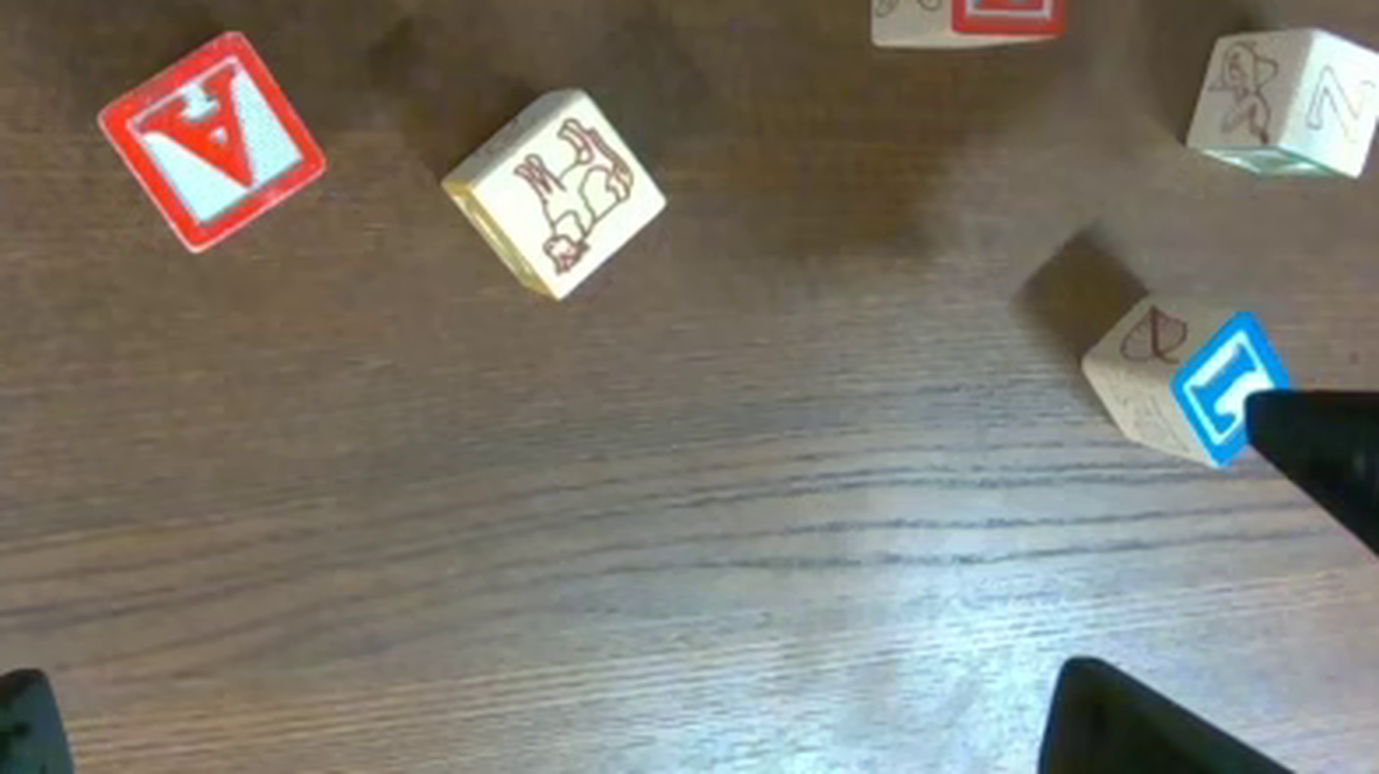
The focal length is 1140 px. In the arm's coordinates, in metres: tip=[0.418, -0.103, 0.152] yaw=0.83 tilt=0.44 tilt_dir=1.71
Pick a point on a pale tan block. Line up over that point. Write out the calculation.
Pale tan block: pixel (554, 190)
Where the gripper would land: (345, 392)
Offset right in the image ≈ 0.038 m
Offset up in the image ≈ 0.044 m
Image right, in the arm's axes = (cos(yaw), sin(yaw)) = (cos(0.83), sin(0.83)) = (0.675, 0.738)
Image up, in the arm's axes = (-sin(yaw), cos(yaw)) = (-0.738, 0.675)
Move = offset right × image right + offset up × image up = 0.038 × (0.675, 0.738) + 0.044 × (-0.738, 0.675) = (-0.007, 0.058) m
Target = tip + move = (0.418, -0.103) + (-0.007, 0.058) = (0.411, -0.045) m
Length of the move = √((-0.007)² + 0.058²) = 0.058 m
Lined up before moving (within 0.02 m)? 0.058 ≥ 0.02, so no
